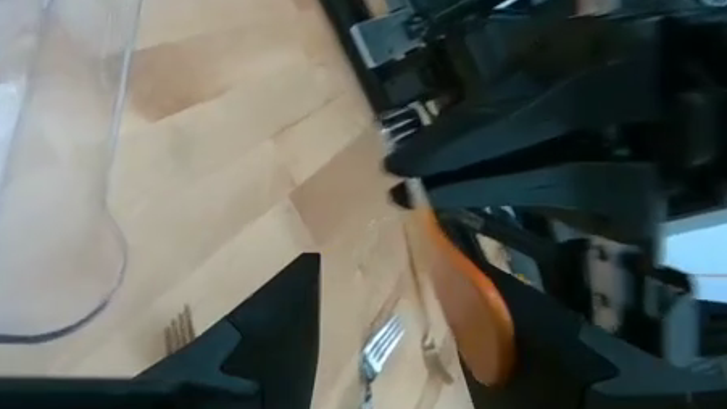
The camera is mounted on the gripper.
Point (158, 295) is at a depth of 29.9 centimeters.
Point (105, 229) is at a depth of 28.1 centimeters.
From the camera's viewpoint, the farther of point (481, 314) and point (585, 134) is point (585, 134).
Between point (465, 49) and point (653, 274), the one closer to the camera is point (653, 274).
